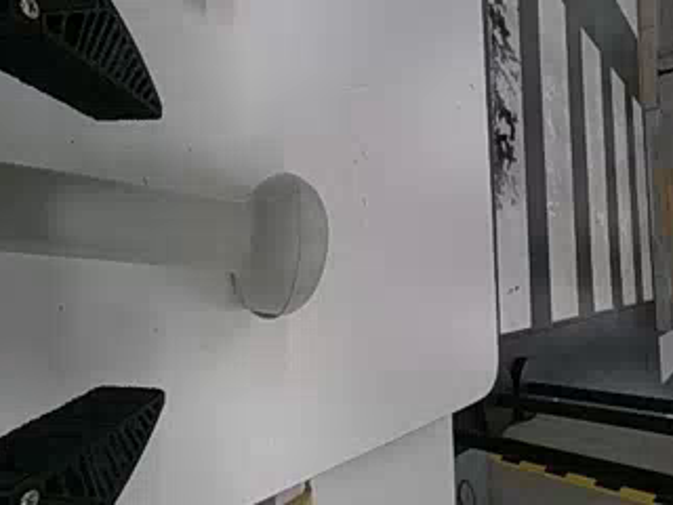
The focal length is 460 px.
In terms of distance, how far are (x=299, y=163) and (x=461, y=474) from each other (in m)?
1.95

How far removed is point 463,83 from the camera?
0.46 m

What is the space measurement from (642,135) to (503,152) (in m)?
3.98

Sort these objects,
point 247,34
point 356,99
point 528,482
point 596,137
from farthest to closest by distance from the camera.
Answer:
point 596,137, point 528,482, point 356,99, point 247,34

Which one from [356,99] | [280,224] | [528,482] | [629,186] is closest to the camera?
[280,224]

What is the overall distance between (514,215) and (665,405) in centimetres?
108.2

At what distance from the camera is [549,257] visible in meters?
2.78

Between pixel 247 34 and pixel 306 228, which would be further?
pixel 247 34

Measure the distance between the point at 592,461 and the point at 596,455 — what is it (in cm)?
92.7

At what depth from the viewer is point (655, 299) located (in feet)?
17.19

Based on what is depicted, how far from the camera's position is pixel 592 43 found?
3.77 meters

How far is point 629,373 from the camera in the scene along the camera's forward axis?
420.0cm

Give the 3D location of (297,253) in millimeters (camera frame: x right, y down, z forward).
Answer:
(-16, 0, 190)

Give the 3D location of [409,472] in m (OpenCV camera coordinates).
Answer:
(0.068, 0.207, 0.430)

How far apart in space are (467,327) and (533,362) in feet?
7.69

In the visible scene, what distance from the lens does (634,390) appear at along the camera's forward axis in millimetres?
4266

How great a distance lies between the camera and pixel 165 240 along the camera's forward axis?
173mm

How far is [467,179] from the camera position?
461 millimetres

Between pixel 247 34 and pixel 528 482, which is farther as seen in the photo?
pixel 528 482

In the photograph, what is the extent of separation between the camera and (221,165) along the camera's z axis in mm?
252

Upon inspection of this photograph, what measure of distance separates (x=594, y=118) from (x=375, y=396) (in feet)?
13.48

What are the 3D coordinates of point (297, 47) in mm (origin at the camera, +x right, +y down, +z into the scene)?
(-26, -135, 299)
